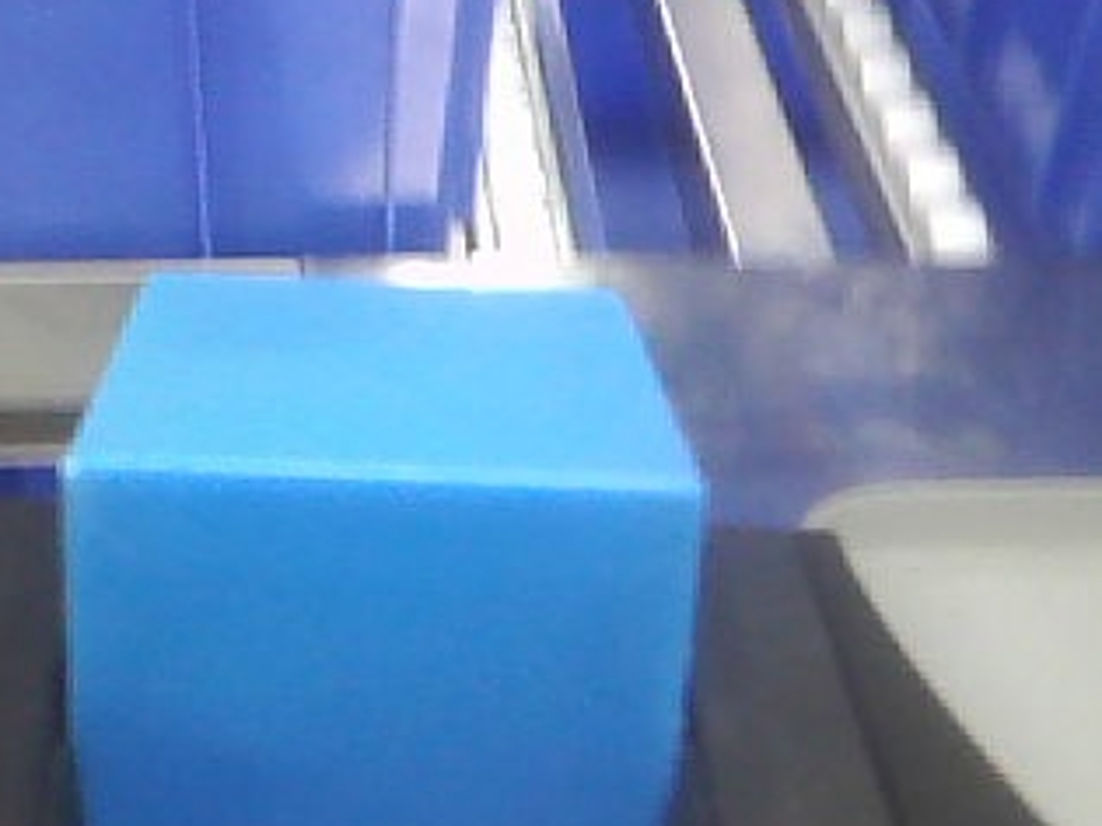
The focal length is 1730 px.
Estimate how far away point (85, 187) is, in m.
0.607
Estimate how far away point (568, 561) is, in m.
0.094
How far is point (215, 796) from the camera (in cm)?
10.4
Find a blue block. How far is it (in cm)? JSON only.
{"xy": [386, 526], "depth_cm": 9.3}
